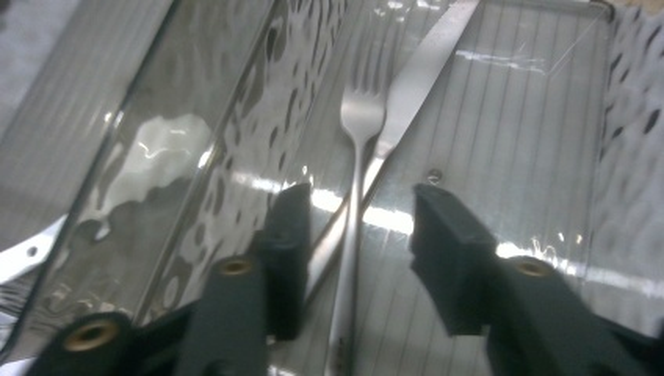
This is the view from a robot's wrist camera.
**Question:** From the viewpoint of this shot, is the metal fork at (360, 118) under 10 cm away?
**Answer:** No.

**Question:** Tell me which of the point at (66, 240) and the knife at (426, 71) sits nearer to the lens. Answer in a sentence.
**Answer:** The nearer one is the point at (66, 240).

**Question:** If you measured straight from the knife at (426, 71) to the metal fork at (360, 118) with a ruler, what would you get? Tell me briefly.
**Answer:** About 4.7 cm, straight-line.

